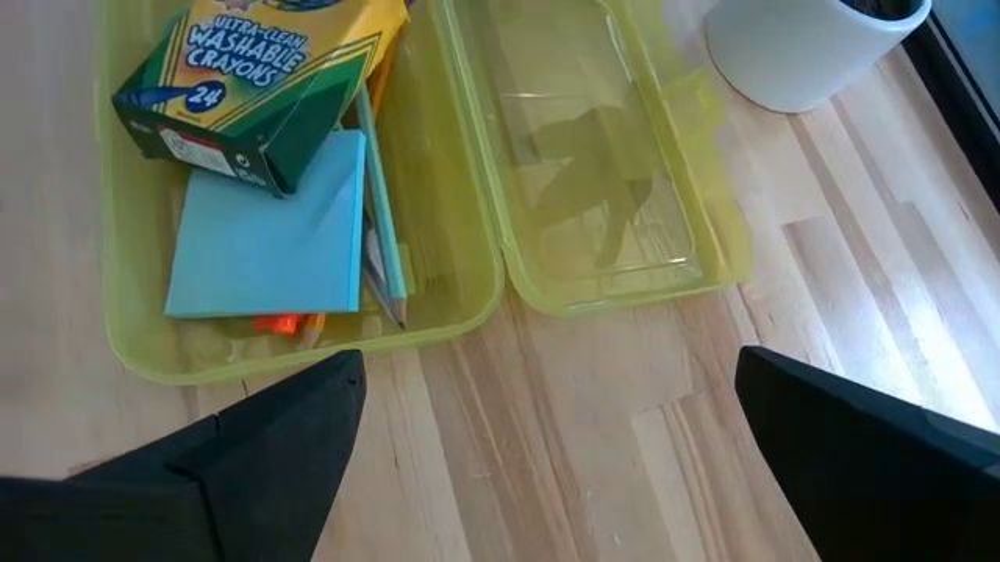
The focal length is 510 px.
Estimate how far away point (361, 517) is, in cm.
20.0
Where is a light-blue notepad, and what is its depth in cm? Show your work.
Location: (269, 250)
Endpoints: (180, 224), (361, 224)
Size in pixels = 361 − 180 = 181 px
Physical size ≈ 7.2 cm
Distance = focal length × physical size / size in pixels = 510 × 7.2 / 181 = 20.3 cm
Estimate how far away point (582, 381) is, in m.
0.239
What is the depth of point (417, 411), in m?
0.217
